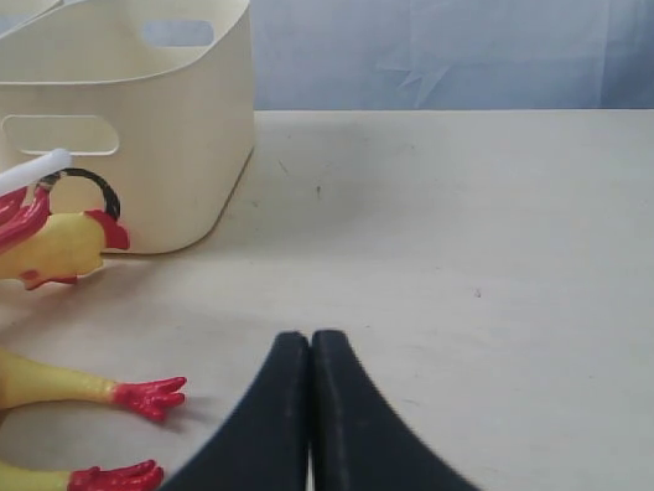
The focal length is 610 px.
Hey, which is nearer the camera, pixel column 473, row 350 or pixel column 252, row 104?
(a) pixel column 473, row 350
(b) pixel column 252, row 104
(a)
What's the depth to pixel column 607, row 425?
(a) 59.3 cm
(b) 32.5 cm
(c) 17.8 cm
(b)
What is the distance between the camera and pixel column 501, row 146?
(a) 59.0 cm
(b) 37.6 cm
(a)
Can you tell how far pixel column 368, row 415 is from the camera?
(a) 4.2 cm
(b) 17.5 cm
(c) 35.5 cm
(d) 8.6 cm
(d)
